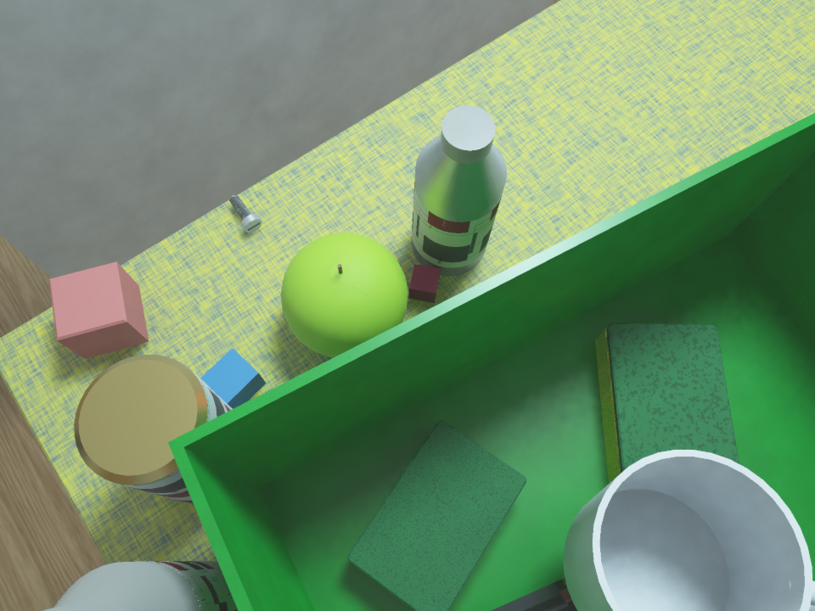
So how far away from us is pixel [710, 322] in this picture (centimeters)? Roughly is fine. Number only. 48
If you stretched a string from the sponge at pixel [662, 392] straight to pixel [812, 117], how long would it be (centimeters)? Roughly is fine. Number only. 18
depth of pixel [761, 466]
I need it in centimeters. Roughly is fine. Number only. 45
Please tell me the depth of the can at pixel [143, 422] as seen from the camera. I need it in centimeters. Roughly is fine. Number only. 33
